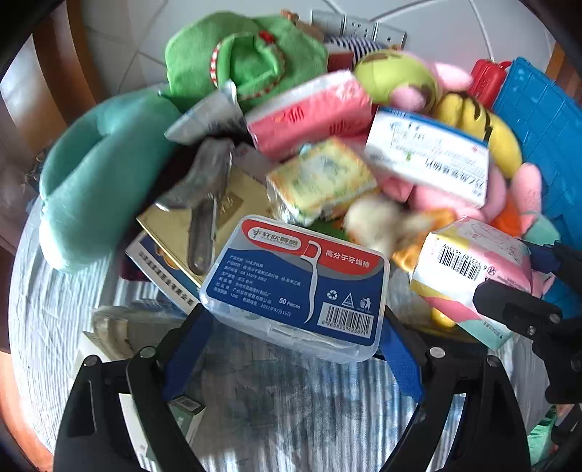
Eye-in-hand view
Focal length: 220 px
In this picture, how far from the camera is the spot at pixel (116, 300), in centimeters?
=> Depth: 18.4 centimeters.
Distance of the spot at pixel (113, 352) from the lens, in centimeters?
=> Depth: 13.3 centimeters.
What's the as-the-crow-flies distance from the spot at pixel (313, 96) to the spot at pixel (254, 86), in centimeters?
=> That's roughly 9.1 centimeters.
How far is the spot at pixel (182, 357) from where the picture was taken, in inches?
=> Its depth is about 2.9 inches.
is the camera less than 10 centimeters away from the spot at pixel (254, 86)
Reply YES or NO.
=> NO
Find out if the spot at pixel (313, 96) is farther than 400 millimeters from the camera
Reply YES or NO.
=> NO
